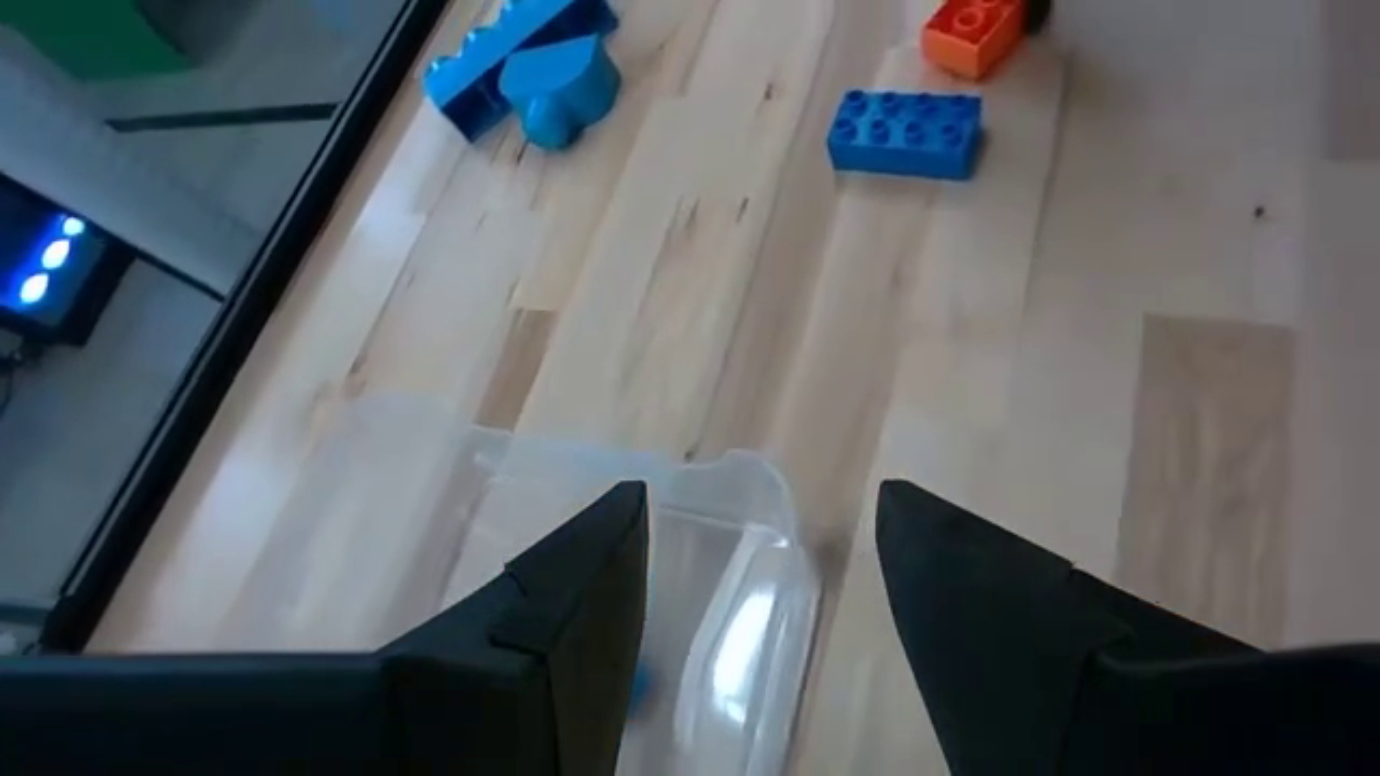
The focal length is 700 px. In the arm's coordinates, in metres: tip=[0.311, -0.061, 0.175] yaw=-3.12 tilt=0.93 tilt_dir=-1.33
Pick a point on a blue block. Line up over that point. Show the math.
Blue block: pixel (898, 132)
Spot straight below the gripper: (866, 684)
Gap right in the image ≈ 0.048 m
Gap up in the image ≈ 0.227 m
Image right, in the arm's axes = (cos(yaw), sin(yaw)) = (cos(-3.12), sin(-3.12)) = (-1.000, -0.022)
Image up, in the arm's axes = (-sin(yaw), cos(yaw)) = (0.022, -1.000)
Move = gap right × image right + gap up × image up = 0.048 × (-1.000, -0.022) + 0.227 × (0.022, -1.000) = (-0.043, -0.228) m
Target = tip + move = (0.311, -0.061) + (-0.043, -0.228) = (0.268, -0.289) m
Distance to move = √((-0.043)² + (-0.228)²) = 0.232 m
Lined up already (within 0.02 m)? 0.232 ≥ 0.02, so no
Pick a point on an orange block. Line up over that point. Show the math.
Orange block: pixel (971, 35)
Spot straight below the gripper: (866, 684)
Gap right in the image ≈ 0.089 m
Gap up in the image ≈ 0.269 m
Image right, in the arm's axes = (cos(yaw), sin(yaw)) = (cos(-3.12), sin(-3.12)) = (-1.000, -0.022)
Image up, in the arm's axes = (-sin(yaw), cos(yaw)) = (0.022, -1.000)
Move = gap right × image right + gap up × image up = 0.089 × (-1.000, -0.022) + 0.269 × (0.022, -1.000) = (-0.083, -0.271) m
Target = tip + move = (0.311, -0.061) + (-0.083, -0.271) = (0.228, -0.332) m
Distance to move = √((-0.083)² + (-0.271)²) = 0.283 m
Lined up already (within 0.02 m)? 0.283 ≥ 0.02, so no
